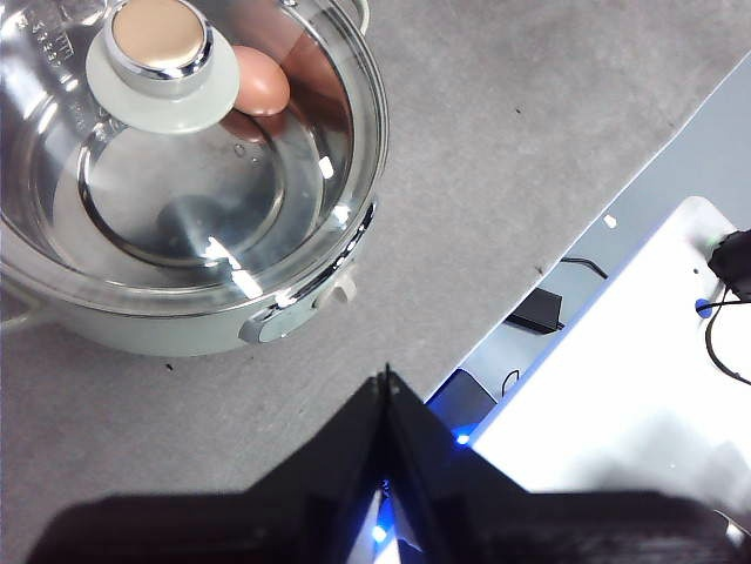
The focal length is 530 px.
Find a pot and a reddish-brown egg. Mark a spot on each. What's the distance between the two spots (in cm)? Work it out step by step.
Pot: at (177, 316), depth ≈ 26.5 cm
Reddish-brown egg: at (257, 81), depth ≈ 36.8 cm
Difference in the image plane ≈ 15.6 cm
Depth difference = 36.8 − 26.5 = 10.3 cm
Total distance = √(difference in the image plane² + depth difference²) = √(15.6² + 10.3²) = 18.7 cm
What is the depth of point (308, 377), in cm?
40.9
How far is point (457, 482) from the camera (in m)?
0.08
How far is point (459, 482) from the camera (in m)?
0.08
